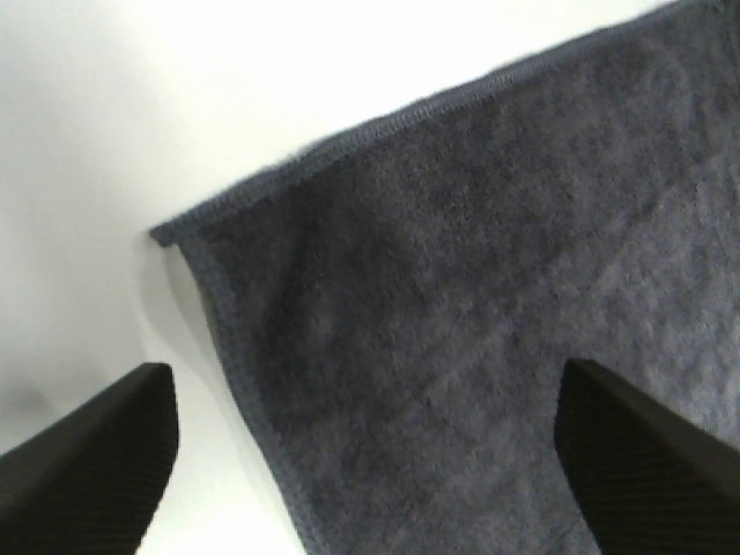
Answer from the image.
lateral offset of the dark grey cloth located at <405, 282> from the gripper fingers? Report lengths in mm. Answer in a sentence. Measured left/right from the fingertips, the dark grey cloth located at <405, 282> sits 12 mm to the right.
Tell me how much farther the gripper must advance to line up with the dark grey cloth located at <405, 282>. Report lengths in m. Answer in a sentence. For the fingertips to be even with the dark grey cloth located at <405, 282>, the arm must advance 0.056 m.
